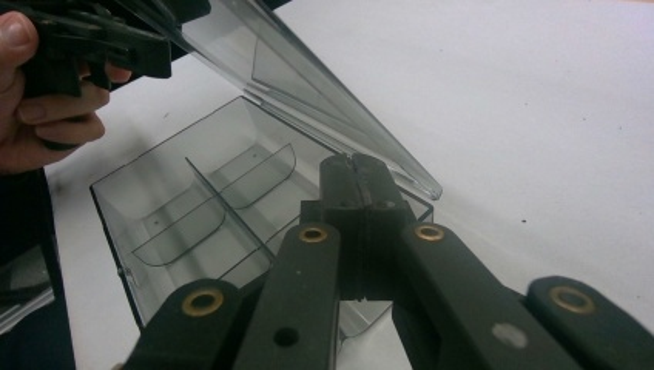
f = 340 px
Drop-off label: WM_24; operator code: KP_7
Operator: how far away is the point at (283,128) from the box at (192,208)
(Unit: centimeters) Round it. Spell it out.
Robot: Nine centimetres.
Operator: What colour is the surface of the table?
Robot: The table surface is white.
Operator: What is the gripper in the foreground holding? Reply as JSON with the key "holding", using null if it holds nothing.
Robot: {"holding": null}
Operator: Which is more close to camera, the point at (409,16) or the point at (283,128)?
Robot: The point at (283,128).
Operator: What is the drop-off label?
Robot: WM_24
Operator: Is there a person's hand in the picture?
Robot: Yes, at the upper left.
